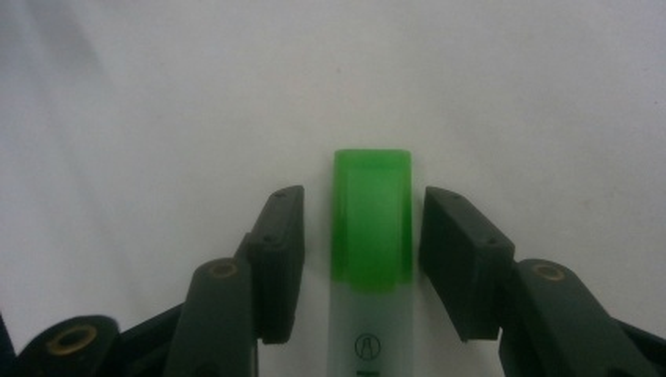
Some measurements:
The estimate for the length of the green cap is 40 mm.
